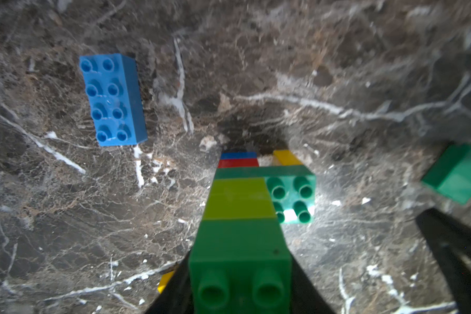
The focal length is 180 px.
camera-to-blue brick at (x=110, y=71) distance ... 12.6cm
fingertip-to-blue brick at (x=110, y=71) lateral offset ... left: 9.0cm
